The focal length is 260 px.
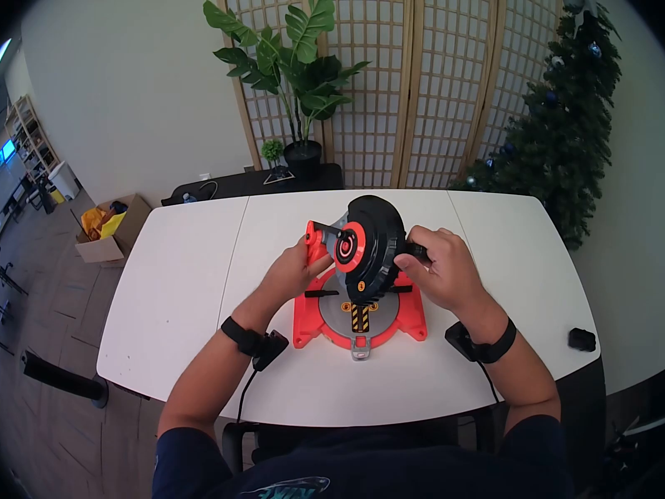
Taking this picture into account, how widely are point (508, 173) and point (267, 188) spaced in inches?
42.64

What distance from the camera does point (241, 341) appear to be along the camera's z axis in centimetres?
31.7

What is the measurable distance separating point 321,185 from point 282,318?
1.03m

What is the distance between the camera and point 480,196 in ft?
2.25

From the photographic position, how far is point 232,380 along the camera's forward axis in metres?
0.31

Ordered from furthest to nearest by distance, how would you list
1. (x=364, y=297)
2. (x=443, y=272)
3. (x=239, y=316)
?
(x=239, y=316) > (x=364, y=297) > (x=443, y=272)

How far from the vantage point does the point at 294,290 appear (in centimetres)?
36.8

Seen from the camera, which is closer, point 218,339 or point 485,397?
point 218,339

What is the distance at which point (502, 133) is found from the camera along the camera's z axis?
107.7cm

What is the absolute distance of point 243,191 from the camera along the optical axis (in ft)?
3.95

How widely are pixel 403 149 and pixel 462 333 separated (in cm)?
113.7

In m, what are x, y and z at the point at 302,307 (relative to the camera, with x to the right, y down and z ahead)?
(-0.057, 0.109, 0.473)

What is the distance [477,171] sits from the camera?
119.7cm

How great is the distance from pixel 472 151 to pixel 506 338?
4.284ft

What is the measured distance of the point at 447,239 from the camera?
10.39 inches

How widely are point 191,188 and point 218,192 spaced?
0.22m

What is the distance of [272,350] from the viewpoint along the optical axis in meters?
0.37

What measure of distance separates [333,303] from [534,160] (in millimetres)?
890

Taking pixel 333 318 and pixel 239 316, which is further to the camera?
pixel 333 318

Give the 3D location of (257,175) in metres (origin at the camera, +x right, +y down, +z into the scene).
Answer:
(-0.409, -0.405, 1.318)

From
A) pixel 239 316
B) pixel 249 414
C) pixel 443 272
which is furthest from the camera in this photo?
pixel 249 414

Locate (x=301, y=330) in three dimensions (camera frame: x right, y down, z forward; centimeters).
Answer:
(-5.6, 14.8, 45.0)

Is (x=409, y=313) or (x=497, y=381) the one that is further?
(x=409, y=313)
